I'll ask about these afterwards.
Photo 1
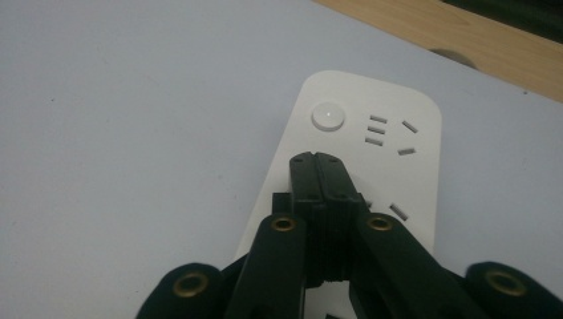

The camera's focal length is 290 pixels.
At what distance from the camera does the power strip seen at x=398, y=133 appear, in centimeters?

12.4

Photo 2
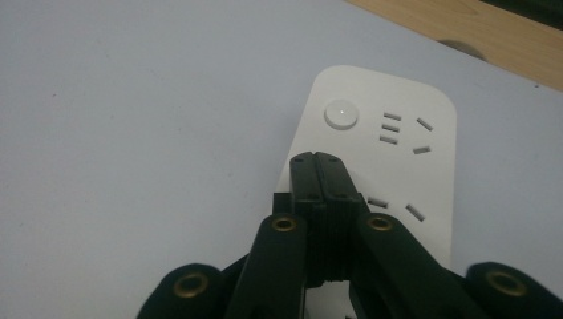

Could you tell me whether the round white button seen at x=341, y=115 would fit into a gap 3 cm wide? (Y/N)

Y

